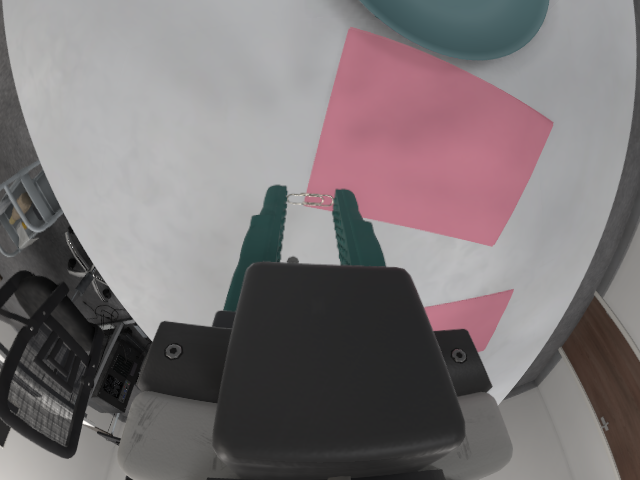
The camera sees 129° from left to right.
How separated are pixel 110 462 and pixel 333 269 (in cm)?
470.6

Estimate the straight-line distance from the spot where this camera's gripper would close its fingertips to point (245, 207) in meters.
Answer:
0.10

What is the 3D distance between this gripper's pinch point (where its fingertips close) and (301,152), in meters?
0.07

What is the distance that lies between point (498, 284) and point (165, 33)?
43.4 centimetres

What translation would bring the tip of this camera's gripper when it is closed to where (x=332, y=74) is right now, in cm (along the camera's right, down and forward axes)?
(1.5, -9.5, 1.3)

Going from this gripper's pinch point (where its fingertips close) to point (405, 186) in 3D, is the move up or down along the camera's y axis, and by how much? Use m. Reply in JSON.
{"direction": "up", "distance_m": 0.022}

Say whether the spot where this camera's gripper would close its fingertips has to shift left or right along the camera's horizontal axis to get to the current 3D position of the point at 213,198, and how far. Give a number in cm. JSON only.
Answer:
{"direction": "left", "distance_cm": 8.7}

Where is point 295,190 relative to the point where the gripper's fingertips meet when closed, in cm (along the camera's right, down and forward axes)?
(-1.5, -1.7, 6.6)

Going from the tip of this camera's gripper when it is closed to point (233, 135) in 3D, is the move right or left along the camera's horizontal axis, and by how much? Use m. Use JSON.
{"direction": "left", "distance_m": 0.062}

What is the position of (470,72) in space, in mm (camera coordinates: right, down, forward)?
(119, -132, 175)

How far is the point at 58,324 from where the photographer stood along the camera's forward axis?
70.8cm

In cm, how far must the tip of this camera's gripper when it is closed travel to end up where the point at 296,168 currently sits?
6.6

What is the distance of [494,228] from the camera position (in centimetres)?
25.9

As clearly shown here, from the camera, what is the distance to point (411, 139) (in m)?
0.21

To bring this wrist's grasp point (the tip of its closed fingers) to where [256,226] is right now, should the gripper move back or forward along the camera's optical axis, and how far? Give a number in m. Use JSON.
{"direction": "back", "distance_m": 0.047}

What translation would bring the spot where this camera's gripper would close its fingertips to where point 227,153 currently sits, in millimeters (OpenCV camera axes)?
(-68, -45, 45)

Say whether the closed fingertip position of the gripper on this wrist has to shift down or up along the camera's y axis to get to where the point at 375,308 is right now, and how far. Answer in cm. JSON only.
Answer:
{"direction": "down", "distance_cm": 3.5}

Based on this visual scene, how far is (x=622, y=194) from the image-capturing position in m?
1.05

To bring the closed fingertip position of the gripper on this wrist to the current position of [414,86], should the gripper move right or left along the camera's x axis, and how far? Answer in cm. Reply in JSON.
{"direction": "right", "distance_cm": 7.7}

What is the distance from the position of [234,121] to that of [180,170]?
0.214 feet
